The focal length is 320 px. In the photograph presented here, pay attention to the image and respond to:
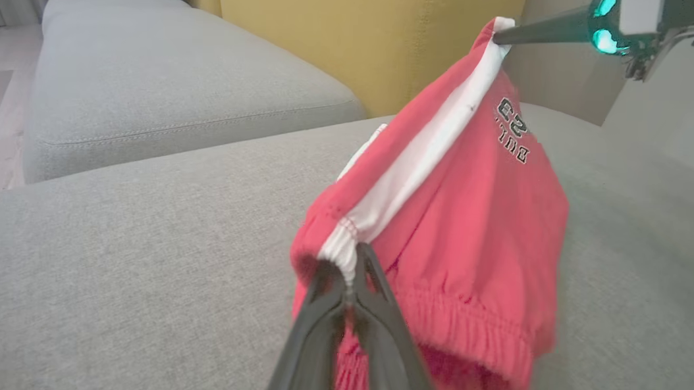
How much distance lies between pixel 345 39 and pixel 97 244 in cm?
65.9

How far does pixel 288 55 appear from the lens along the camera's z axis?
0.806 meters

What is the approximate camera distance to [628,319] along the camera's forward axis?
0.673ft

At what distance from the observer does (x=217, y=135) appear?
504 mm

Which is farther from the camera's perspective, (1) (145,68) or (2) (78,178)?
(1) (145,68)

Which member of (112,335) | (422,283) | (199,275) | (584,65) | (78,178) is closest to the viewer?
(422,283)

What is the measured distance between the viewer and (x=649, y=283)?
0.237 meters

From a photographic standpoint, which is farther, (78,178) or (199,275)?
(78,178)

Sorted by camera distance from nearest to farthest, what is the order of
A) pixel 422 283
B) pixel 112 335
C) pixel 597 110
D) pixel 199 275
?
1. pixel 422 283
2. pixel 112 335
3. pixel 199 275
4. pixel 597 110

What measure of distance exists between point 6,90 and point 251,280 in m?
1.922

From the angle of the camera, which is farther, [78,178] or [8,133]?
[8,133]

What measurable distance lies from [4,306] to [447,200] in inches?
9.69

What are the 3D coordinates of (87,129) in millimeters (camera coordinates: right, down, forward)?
(-343, -87, 426)

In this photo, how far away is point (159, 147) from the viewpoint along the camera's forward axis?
0.458m

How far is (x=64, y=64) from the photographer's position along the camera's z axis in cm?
58.7

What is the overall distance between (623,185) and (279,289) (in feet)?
1.316

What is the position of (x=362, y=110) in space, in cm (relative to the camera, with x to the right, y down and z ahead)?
(3.3, -17.6, 69.6)

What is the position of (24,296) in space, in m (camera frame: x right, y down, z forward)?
(-0.185, 0.057, 0.172)

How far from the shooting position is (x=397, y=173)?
140 mm

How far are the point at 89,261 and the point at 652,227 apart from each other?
46.8cm

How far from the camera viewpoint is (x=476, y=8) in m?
0.599

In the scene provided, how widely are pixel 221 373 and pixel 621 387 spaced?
222 millimetres

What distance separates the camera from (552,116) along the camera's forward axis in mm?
581
